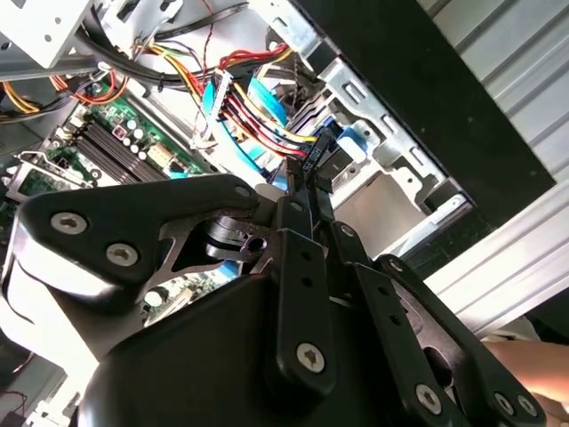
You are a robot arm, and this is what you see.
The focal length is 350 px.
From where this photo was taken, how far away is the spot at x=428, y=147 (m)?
0.171 m
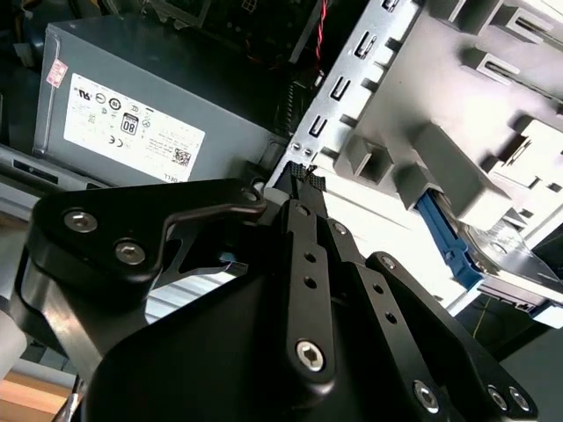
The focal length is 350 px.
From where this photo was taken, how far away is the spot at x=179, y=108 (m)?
0.196 m
